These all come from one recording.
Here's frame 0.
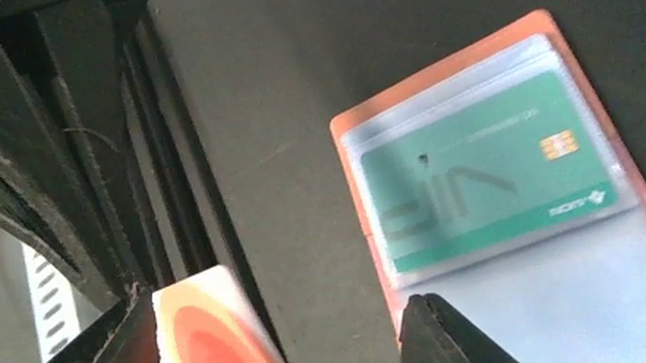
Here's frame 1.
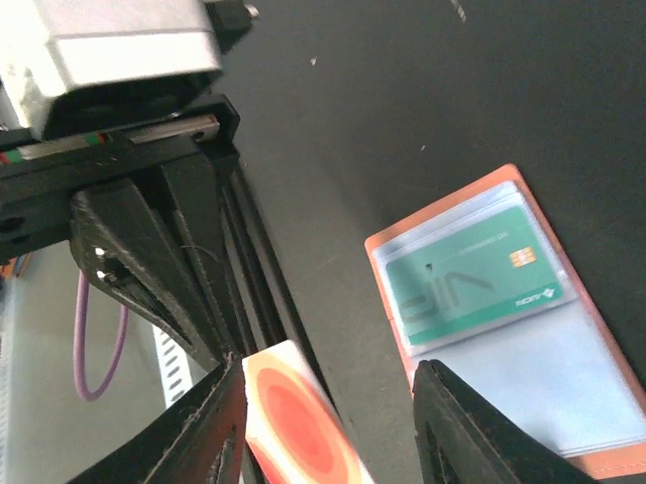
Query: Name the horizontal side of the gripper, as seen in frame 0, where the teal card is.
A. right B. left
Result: A
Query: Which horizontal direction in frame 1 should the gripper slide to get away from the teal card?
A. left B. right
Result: A
